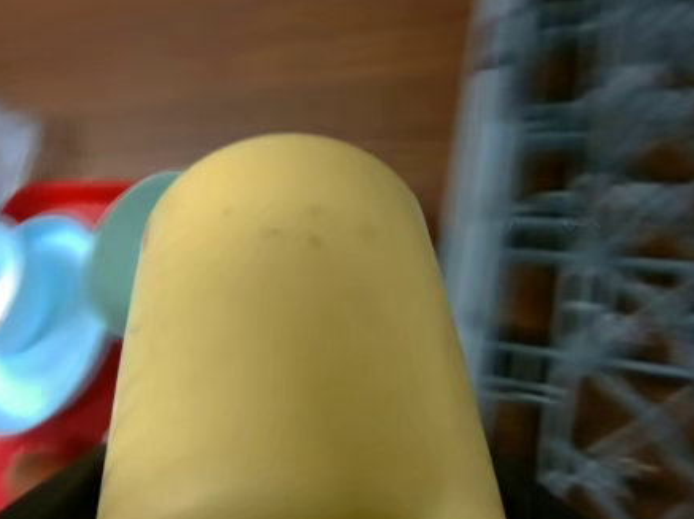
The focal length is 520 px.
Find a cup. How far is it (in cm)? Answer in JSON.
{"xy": [296, 346], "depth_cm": 7.2}
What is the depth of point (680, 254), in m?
0.251
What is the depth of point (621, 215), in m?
0.265
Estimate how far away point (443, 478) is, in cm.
6.8
